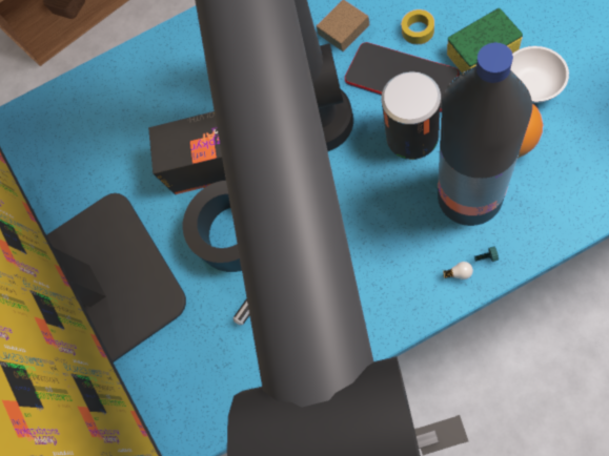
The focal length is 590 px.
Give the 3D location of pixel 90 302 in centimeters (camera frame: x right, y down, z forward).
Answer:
(-28.5, 9.9, 81.7)

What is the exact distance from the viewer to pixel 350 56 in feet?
2.935

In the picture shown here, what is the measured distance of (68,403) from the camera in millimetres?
530

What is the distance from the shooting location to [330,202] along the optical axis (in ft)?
1.017

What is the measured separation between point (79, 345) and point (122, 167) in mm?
352

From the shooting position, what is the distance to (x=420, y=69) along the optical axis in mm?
854

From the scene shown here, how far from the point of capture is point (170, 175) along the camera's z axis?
0.817 metres

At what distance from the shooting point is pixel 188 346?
79.3 cm

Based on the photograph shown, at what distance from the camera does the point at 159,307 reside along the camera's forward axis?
0.808 metres

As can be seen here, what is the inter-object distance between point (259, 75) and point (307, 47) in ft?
1.237

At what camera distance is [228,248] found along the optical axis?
2.544 ft

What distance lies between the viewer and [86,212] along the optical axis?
0.879 m

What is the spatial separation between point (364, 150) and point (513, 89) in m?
0.330

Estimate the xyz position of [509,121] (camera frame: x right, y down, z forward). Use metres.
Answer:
(0.192, -0.100, 0.540)

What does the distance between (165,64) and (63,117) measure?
0.585 ft

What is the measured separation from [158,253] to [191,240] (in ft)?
0.242

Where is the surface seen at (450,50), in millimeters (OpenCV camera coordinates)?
(211, -256, 841)
